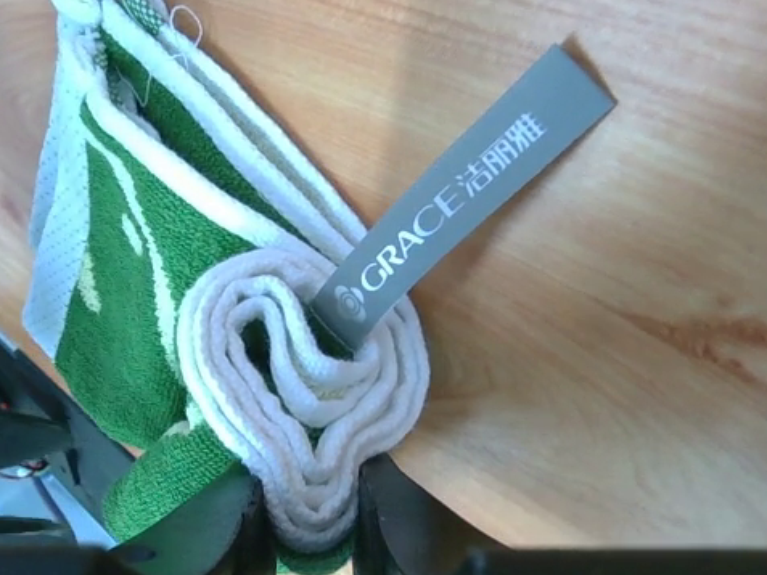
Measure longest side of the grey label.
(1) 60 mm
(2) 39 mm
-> 1
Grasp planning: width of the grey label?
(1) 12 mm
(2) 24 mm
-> 1
